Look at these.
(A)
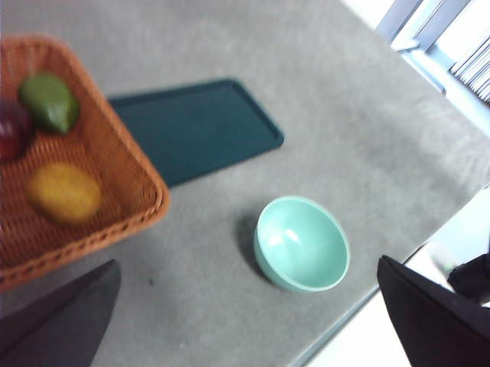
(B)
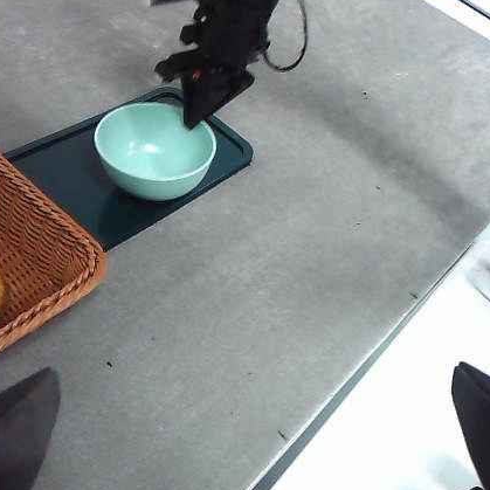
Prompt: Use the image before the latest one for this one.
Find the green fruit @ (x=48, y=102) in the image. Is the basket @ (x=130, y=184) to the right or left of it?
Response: right

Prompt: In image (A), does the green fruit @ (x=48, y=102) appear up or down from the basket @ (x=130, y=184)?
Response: up

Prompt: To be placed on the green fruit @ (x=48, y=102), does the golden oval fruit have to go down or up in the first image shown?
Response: up

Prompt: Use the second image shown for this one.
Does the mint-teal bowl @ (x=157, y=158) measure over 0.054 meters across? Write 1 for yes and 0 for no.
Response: 1

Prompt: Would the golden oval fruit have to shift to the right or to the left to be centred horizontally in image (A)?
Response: right

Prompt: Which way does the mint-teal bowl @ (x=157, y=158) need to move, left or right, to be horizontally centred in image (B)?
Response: right

